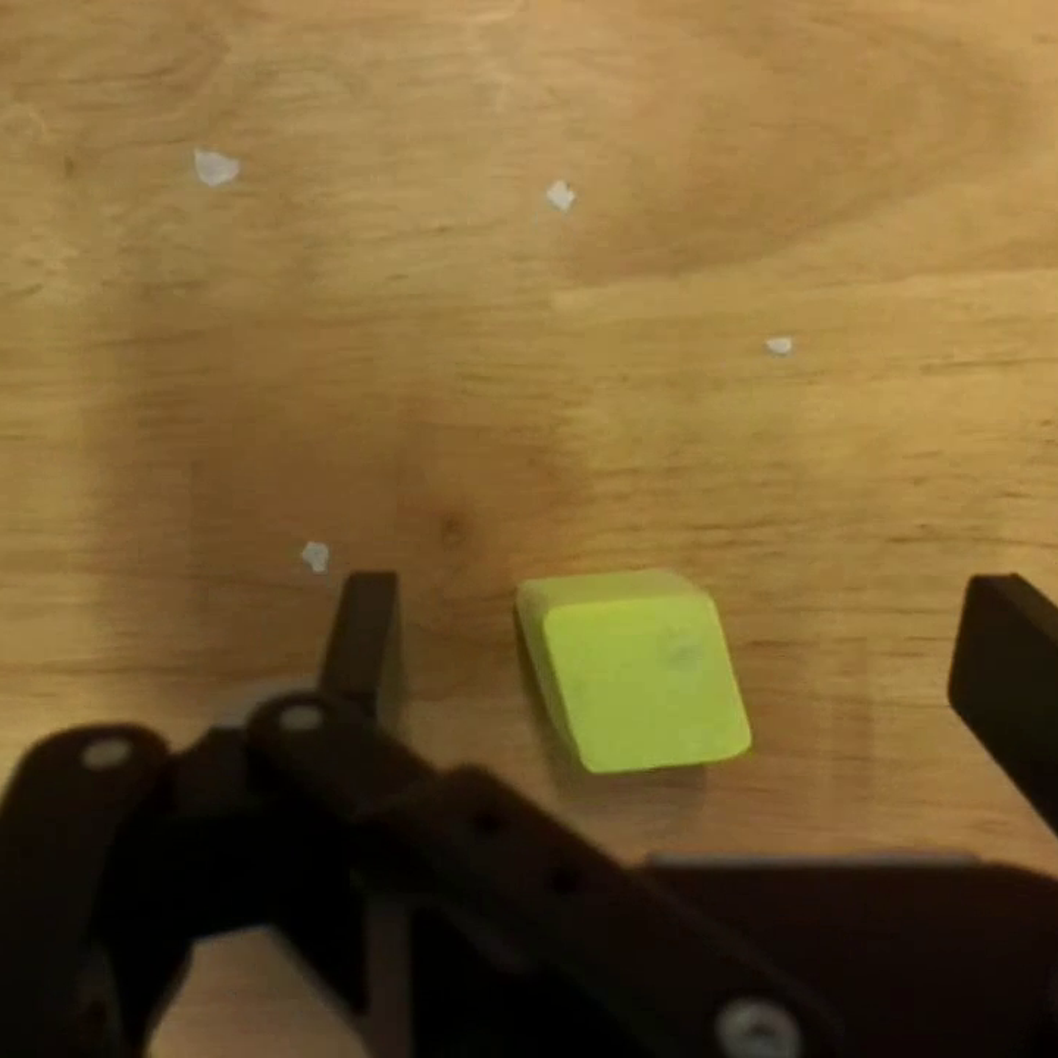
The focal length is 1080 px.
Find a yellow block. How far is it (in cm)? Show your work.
Position in the image: (647, 682)
Edges: (607, 574), (656, 769)
Span in pixels = √((656 - 607)² + (769 - 574)²) = 201 px
True span ≈ 3.7 cm
Distance from the camera = focal length · true span / span in pixels = 1080 · 3.7 / 201 = 19.9 cm
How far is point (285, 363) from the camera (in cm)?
20.4
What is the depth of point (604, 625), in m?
0.196
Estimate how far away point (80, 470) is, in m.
0.202
